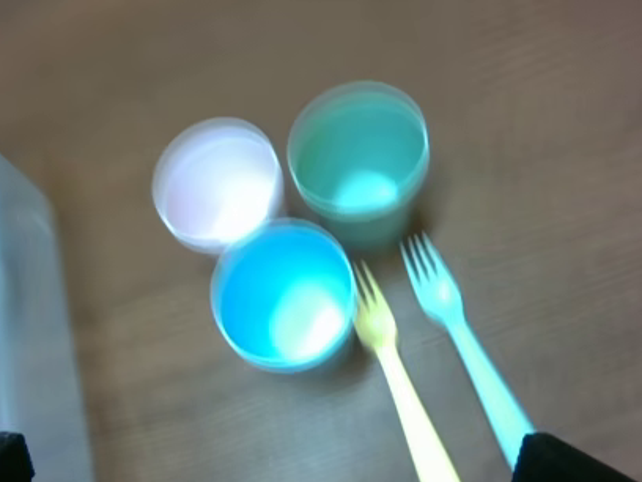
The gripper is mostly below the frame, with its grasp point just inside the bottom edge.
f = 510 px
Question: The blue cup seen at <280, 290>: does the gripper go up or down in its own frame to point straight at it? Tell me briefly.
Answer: Move down.

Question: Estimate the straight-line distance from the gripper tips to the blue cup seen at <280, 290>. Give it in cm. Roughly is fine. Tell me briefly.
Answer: Roughly 24 centimeters.

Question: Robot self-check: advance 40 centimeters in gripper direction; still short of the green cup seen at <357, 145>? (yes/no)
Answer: No.

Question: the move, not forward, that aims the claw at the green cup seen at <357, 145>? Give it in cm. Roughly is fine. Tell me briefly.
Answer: I'd say 6 centimeters to the right and 1 centimeter up.

